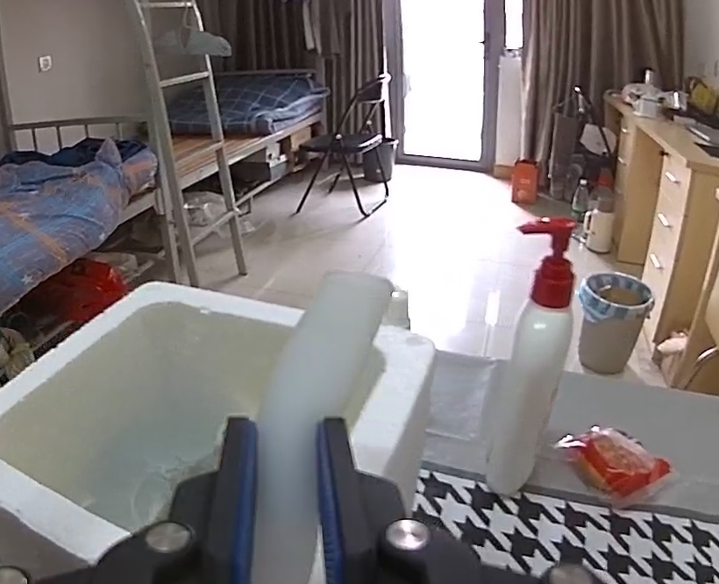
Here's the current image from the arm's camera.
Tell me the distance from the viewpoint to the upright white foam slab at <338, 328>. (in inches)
~5.9 inches
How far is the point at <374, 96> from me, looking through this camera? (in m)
~2.848 metres
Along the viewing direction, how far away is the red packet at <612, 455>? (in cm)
~37.4 centimetres
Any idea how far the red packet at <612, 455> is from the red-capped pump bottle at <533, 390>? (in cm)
~11.8 centimetres
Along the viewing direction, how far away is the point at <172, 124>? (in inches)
~120.5 inches
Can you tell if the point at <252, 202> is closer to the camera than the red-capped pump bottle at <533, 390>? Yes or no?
No
